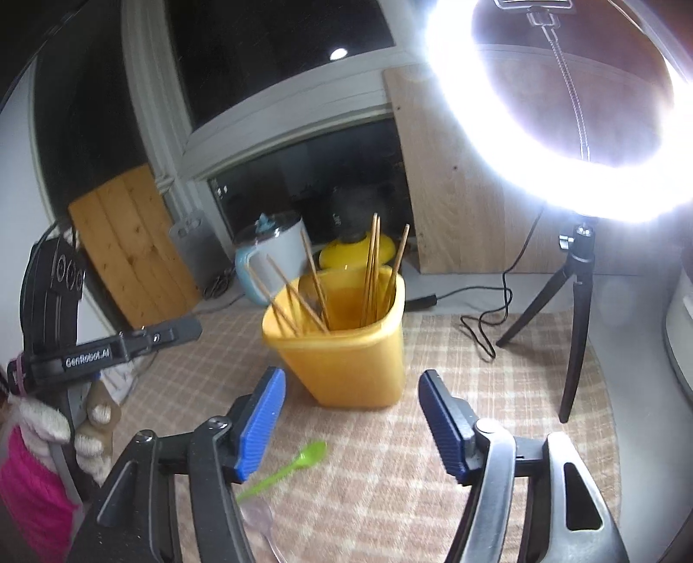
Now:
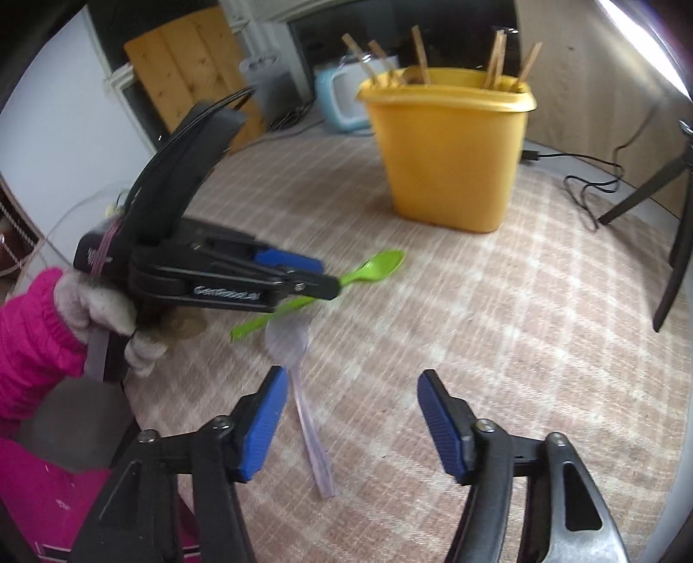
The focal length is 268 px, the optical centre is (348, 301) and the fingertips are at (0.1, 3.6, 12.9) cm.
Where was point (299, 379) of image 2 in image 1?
[273, 539]
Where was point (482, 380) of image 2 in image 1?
[397, 522]
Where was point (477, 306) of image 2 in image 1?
[387, 472]
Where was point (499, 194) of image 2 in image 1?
[390, 383]
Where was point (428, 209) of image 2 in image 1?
[340, 401]
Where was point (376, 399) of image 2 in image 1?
[327, 546]
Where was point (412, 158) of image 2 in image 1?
[318, 378]
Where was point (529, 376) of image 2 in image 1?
[435, 511]
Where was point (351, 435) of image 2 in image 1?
out of view
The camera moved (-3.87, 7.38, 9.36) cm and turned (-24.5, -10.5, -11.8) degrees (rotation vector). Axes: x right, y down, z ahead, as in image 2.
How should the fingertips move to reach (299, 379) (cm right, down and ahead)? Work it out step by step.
Match in image 1: (273, 539)
Lens distortion: too large to triangulate
Estimated depth ≈ 19.9 cm
Right of the camera ≈ -3.8 cm
Down from the camera ≈ 6.0 cm
From the fingertips = (right, down, depth) - fingertips = (-3.8, 6.0, 19.9) - (0.1, 3.6, 12.9) = (-3.9, 2.4, 7.0) cm
Between the fingers? no
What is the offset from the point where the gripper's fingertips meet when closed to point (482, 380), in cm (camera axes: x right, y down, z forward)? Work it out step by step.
Match in image 1: (397, 522)
Lens distortion: too large to triangulate
Estimated depth ≈ 16.4 cm
Right of the camera ≈ 9.3 cm
Down from the camera ≈ 5.5 cm
From the fingertips = (right, down, depth) - fingertips = (9.3, 5.5, 16.4) - (0.1, 3.6, 12.9) = (9.2, 1.9, 3.5) cm
Between the fingers? no
